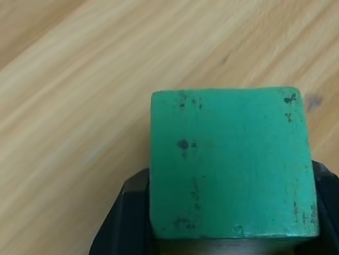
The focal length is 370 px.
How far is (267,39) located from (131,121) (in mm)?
75

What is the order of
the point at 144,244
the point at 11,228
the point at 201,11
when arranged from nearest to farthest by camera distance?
1. the point at 144,244
2. the point at 11,228
3. the point at 201,11

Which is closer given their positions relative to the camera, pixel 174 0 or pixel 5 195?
pixel 5 195

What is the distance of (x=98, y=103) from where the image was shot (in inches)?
6.58

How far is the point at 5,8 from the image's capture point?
19.1cm

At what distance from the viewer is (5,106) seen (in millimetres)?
167

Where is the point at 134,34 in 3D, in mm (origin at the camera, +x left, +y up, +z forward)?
(17, 44, 182)

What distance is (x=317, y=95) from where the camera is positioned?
16.4 centimetres

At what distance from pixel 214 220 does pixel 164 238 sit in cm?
1.3

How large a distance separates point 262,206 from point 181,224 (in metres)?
0.021

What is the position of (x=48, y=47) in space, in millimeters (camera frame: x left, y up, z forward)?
(58, 38, 180)

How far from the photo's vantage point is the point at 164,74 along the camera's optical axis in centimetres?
17.2

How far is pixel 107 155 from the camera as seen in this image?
15.6 centimetres

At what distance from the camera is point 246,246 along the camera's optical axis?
0.340 ft

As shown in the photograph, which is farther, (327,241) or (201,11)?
(201,11)

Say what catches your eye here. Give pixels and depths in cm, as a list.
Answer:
- green block [232, 164]: 9.8 cm

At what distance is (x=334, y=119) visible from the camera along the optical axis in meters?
0.159

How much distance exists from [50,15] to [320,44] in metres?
0.131
